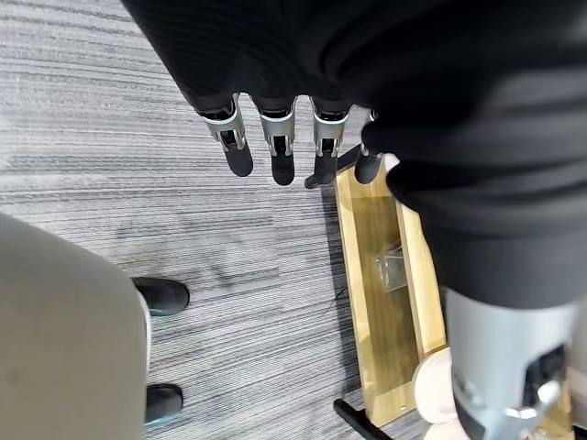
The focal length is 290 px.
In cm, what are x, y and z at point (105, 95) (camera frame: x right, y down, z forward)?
(-34.4, -24.9, 50.8)

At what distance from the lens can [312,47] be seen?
61mm

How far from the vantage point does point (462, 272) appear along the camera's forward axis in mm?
61

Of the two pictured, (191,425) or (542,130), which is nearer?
(542,130)

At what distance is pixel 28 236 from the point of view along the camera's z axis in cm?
14.6

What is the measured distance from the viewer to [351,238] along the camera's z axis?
1.915ft

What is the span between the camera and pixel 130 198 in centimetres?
50.8

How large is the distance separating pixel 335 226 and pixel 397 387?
1.180 feet

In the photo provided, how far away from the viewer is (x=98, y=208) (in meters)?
0.488

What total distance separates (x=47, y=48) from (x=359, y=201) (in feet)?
2.024

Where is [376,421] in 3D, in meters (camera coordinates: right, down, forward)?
(0.146, 0.353, 0.550)

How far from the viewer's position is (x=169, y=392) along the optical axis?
49.5 cm

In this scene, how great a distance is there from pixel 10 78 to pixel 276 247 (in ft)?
1.732

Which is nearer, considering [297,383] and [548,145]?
[548,145]

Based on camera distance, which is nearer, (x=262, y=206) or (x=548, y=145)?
(x=548, y=145)

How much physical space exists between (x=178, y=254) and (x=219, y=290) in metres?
0.102

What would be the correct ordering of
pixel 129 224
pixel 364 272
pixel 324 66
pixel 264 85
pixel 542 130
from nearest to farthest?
pixel 542 130
pixel 324 66
pixel 264 85
pixel 129 224
pixel 364 272

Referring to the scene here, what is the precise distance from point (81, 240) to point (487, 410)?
571 millimetres

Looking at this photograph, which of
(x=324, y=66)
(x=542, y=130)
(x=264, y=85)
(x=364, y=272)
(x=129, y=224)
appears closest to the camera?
(x=542, y=130)

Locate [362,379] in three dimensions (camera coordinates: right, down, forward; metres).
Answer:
(0.122, 0.278, 0.558)

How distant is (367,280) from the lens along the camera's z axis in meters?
0.585

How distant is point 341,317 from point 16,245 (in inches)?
23.66

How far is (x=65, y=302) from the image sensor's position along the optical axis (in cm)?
14.6
